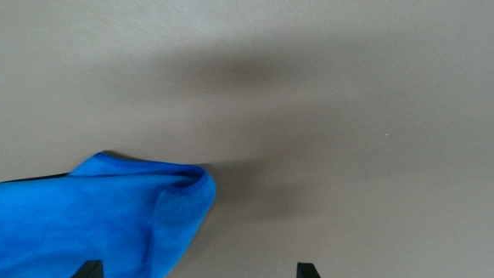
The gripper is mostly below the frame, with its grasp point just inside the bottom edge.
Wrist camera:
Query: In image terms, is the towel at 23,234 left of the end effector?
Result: yes
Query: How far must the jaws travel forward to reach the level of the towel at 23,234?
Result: 8.4 cm forward.
